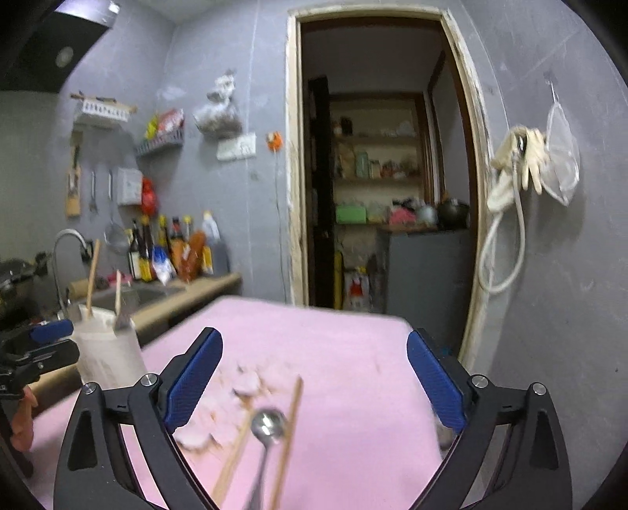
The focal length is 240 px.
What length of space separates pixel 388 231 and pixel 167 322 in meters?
1.054

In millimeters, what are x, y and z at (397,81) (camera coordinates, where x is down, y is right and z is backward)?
(-1594, 760, -1588)

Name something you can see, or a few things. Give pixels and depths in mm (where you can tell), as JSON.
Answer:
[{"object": "open doorway", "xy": [385, 188], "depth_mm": 1977}, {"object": "dark cabinet carrying pots", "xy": [426, 267], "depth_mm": 1120}, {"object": "tan bench", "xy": [204, 286], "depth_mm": 776}, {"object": "tied plastic bag", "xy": [220, 110], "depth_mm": 738}, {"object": "white basket", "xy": [100, 112]}, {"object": "curved tap", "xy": [55, 255]}]

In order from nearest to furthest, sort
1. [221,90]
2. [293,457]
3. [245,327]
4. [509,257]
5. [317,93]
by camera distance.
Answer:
1. [293,457]
2. [245,327]
3. [509,257]
4. [221,90]
5. [317,93]

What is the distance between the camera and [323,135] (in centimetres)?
152.1

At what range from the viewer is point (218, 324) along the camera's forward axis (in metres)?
0.481

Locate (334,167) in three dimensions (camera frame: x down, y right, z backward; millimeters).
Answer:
(-799, 192, -1933)

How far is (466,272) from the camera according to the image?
1.088 meters

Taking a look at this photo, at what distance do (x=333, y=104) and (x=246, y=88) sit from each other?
142.4 cm

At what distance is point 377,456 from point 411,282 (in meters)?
1.072

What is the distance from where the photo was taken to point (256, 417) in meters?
0.231

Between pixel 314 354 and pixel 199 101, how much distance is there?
1125 mm

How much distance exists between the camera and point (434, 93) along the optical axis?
4.584 feet

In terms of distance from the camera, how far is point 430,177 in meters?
1.732

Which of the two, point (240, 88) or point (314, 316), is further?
point (240, 88)

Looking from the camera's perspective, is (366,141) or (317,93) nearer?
(317,93)

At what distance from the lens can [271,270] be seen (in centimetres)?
91.2

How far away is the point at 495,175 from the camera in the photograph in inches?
24.84
